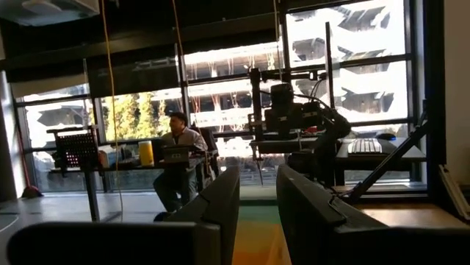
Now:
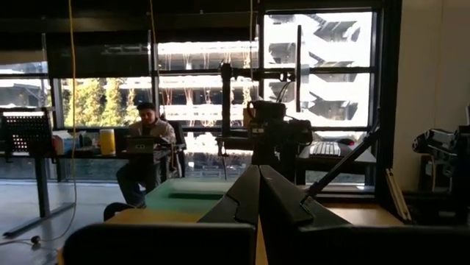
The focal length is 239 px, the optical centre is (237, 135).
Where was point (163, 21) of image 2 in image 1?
[187, 33]
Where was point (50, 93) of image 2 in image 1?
[92, 112]
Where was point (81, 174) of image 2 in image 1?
[124, 184]
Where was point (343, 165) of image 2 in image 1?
[389, 162]
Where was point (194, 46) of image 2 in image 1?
[218, 53]
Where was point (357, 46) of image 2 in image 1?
[388, 33]
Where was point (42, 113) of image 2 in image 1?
[89, 131]
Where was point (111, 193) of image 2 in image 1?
[152, 202]
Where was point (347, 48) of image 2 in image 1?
[377, 36]
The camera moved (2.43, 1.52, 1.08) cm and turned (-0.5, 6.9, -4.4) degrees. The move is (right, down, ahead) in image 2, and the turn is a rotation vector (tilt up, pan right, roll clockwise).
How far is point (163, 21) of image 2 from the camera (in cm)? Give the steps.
Match in image 1: (187, 33)
Lens distortion: small
Corrected for the turn = (187, 33) rotated by (0.5, -6.9, 4.4) degrees = (164, 22)
Disparity in x = 164 - 163 = 1 px, too small to triangulate
Estimated depth ~ 306.1 cm
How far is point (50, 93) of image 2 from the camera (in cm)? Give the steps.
Match in image 1: (92, 112)
Lens distortion: small
Corrected for the turn = (92, 112) rotated by (0.5, -6.9, 4.4) degrees = (52, 95)
Disparity in x = 52 - 50 = 2 px, too small to triangulate
Estimated depth ~ 337.6 cm
